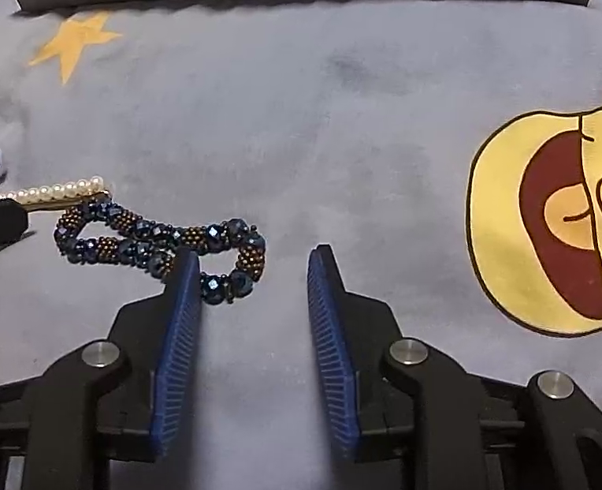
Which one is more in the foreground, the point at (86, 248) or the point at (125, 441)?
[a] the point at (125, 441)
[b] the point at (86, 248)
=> [a]
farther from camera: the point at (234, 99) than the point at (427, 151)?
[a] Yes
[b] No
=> [a]
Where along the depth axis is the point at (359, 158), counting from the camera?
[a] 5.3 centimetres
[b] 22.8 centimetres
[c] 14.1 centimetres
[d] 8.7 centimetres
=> [c]
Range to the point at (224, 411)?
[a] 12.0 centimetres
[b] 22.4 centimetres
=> [a]
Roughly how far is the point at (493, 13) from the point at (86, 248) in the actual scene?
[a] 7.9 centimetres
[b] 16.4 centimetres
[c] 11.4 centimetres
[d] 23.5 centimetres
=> [b]
